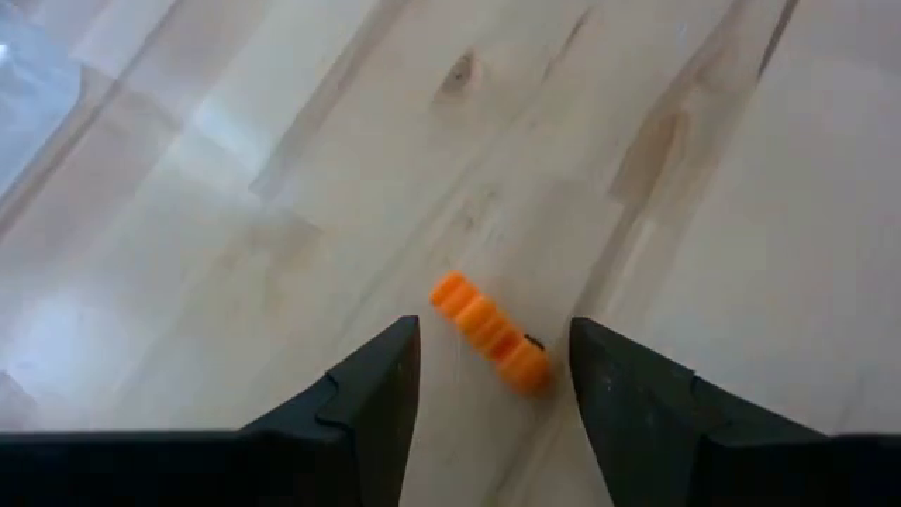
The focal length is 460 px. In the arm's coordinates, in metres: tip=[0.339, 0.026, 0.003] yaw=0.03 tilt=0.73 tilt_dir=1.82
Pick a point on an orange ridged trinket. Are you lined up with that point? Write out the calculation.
Orange ridged trinket: at (487, 334)
Going straight down, the gripper lands at: (498, 339)
Offset right in the picture ≈ -0.002 m
Offset up in the picture ≈ 0.001 m
Picture right, in the arm's axes = (cos(yaw), sin(yaw)) = (cos(0.03), sin(0.03)) = (1.000, 0.030)
Picture up, in the arm's axes = (-sin(yaw), cos(yaw)) = (-0.030, 1.000)
Move = offset right × picture right + offset up × picture up = -0.002 × (1.000, 0.030) + 0.001 × (-0.030, 1.000) = (-0.002, 0.001) m
New position = tip + move = (0.339, 0.026) + (-0.002, 0.001) = (0.337, 0.027) m
Distance to move = √((-0.002)² + 0.001²) = 0.002 m
Lined up (within 0.02 m)? 0.002 < 0.02, so yes
